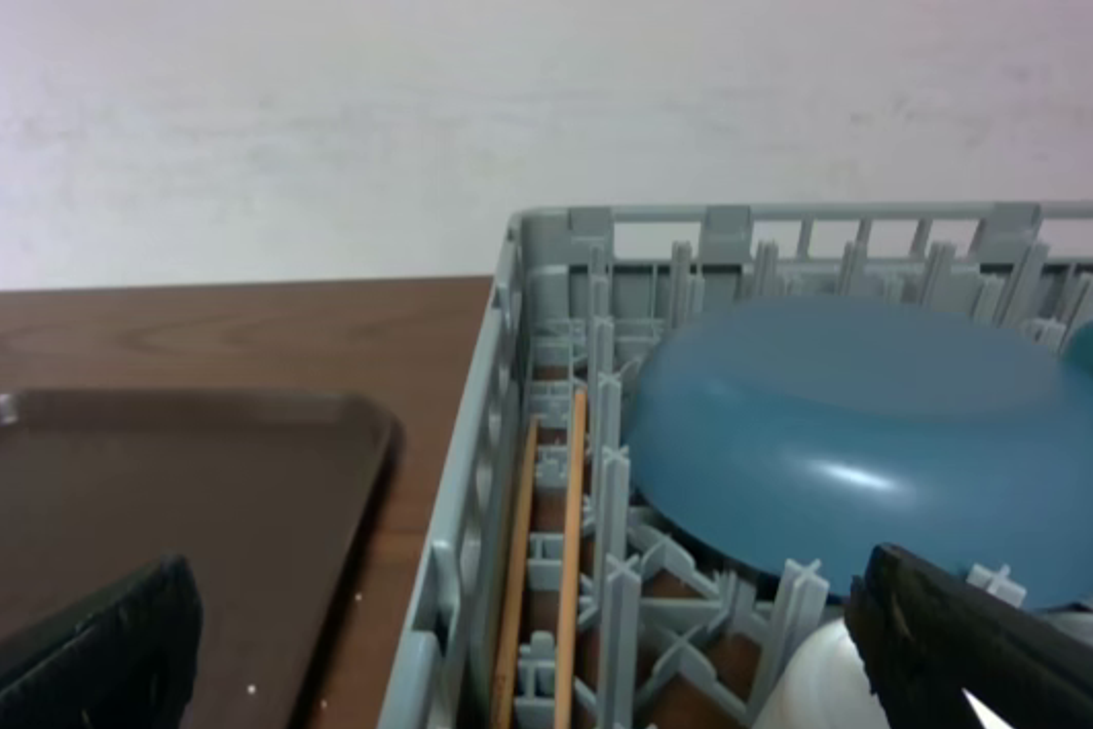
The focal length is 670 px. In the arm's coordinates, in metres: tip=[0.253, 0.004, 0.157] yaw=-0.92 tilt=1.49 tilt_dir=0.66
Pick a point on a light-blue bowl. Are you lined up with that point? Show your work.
Light-blue bowl: pixel (853, 421)
Spot straight below the gripper: below the picture
Gap right in the picture ≈ 0.112 m
Gap up in the picture ≈ 0.127 m
Picture right, in the arm's axes = (cos(yaw), sin(yaw)) = (cos(-0.92), sin(-0.92)) = (0.606, -0.796)
Picture up, in the arm's axes = (-sin(yaw), cos(yaw)) = (0.796, 0.606)
Move = gap right × picture right + gap up × picture up = 0.112 × (0.606, -0.796) + 0.127 × (0.796, 0.606) = (0.169, -0.012) m
Target = tip + move = (0.253, 0.004) + (0.169, -0.012) = (0.422, -0.008) m
Distance to move = √(0.169² + (-0.012)²) = 0.169 m
Lined up (within 0.02 m)? 0.169 ≥ 0.02, so no
